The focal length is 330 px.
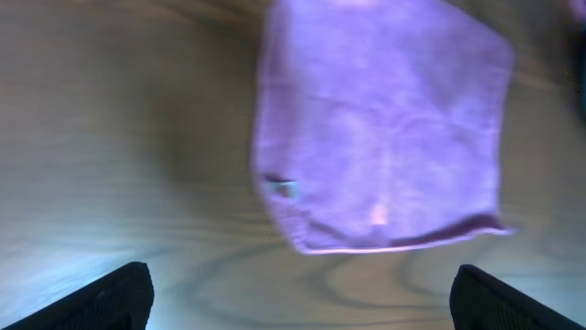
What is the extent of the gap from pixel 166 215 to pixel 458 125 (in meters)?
0.326

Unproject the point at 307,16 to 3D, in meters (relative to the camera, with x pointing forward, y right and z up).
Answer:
(0.305, 0.013, 0.139)

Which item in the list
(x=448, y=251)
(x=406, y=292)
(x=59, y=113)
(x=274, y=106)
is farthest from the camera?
(x=448, y=251)

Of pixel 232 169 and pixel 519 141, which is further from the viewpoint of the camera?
pixel 519 141

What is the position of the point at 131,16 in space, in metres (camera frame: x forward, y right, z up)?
(0.249, -0.123, 0.113)

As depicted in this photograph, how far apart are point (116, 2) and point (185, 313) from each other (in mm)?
242

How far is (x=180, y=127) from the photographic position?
25.9 cm

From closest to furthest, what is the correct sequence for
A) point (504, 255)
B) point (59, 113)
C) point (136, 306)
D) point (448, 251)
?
point (136, 306), point (59, 113), point (448, 251), point (504, 255)

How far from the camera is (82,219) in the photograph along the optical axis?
0.231 metres

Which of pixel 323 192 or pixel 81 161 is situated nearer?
pixel 81 161

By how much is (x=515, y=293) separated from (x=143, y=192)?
9.41 inches

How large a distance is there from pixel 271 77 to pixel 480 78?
27.2 centimetres

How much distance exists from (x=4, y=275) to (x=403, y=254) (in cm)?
32.9

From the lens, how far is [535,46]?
0.440 metres

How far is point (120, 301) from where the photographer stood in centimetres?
8.2

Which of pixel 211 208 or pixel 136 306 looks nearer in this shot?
pixel 136 306

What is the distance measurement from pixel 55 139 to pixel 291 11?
21.7cm

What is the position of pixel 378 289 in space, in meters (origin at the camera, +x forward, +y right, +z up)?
(0.325, 0.085, -0.124)

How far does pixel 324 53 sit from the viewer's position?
31.1 cm

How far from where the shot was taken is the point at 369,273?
12.67 inches

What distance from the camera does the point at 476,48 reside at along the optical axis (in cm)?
39.5

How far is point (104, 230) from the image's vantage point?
23.6 centimetres

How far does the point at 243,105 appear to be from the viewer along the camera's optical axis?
28.0 centimetres
